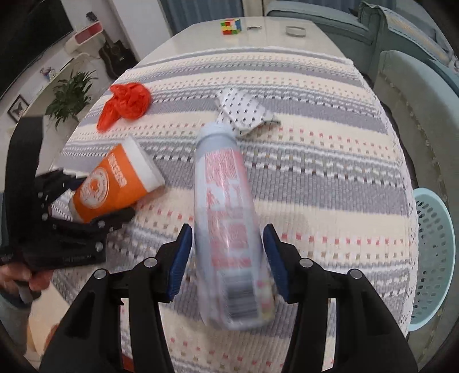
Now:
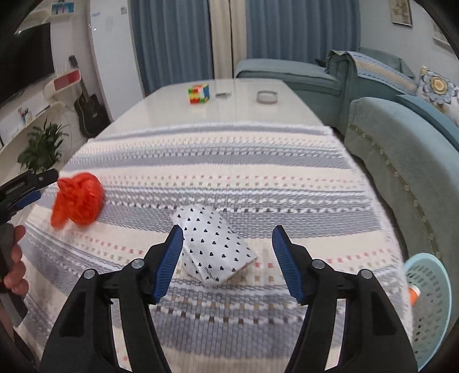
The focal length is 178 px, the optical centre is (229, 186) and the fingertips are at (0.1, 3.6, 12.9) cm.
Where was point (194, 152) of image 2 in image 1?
[230, 64]
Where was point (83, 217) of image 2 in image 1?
[134, 112]
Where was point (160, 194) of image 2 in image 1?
[203, 90]
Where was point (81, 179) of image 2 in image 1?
[133, 85]
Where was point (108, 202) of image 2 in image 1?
[155, 101]
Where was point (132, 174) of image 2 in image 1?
[177, 81]
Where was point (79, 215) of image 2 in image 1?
[130, 110]
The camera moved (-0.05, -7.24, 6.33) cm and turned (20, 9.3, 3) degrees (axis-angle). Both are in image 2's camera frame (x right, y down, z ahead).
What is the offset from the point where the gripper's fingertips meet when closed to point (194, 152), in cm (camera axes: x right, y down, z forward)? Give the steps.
Match in image 1: (230, 64)
Lens distortion: too large to triangulate
Depth by eye ≈ 30.7 cm
Right of the camera ≈ -6.2 cm
Down from the camera ≈ -6.1 cm
Offset = (right, down, depth) - fingertips = (-6.2, -6.1, 30.7) - (0.1, 3.6, 12.9) = (-6.3, -9.7, 17.8) cm
Between the fingers? no
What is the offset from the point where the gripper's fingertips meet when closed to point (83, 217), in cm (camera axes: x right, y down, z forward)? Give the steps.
Match in image 1: (134, 112)
Lens distortion: too large to triangulate
Depth by eye ≈ 18.4 cm
Right of the camera ≈ -20.7 cm
Down from the camera ≈ 4.4 cm
Offset = (right, down, depth) - fingertips = (-20.7, 4.4, 18.4) - (0.1, 3.6, 12.9) = (-20.8, 0.8, 5.5) cm
Between the fingers? no
